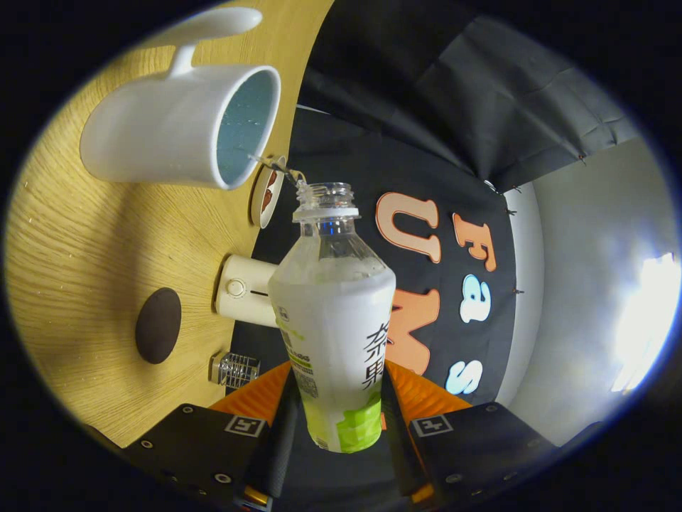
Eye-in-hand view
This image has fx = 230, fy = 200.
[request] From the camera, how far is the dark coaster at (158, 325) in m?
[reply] 0.194 m
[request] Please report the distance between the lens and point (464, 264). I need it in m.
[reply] 0.954 m
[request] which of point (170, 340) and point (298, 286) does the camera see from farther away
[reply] Point (170, 340)
